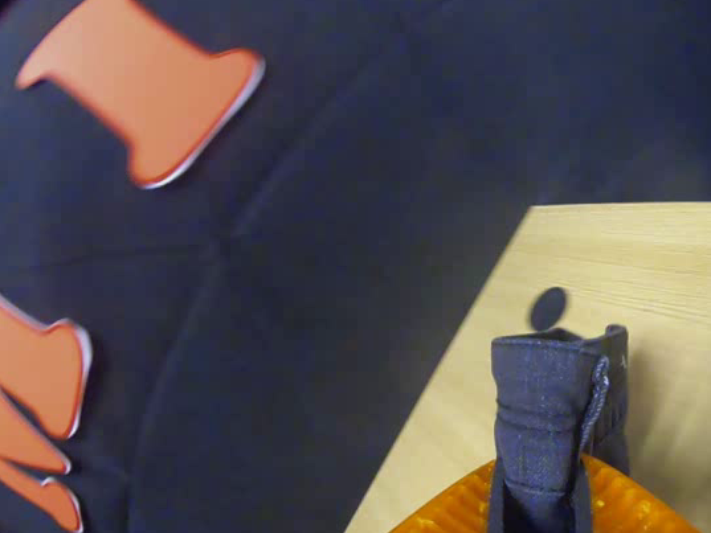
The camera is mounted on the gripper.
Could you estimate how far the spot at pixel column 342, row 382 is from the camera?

It's about 0.428 metres away.

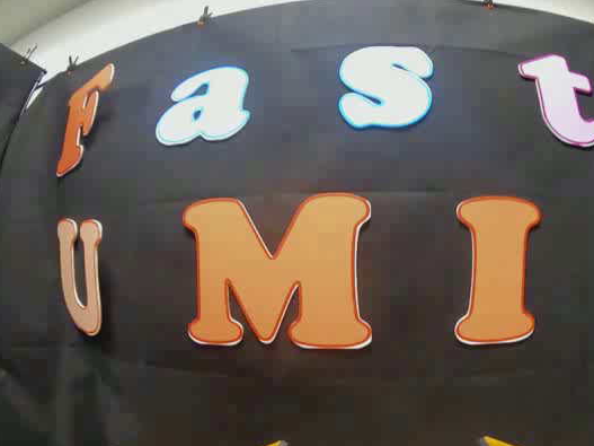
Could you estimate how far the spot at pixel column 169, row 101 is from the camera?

It's about 0.755 metres away.

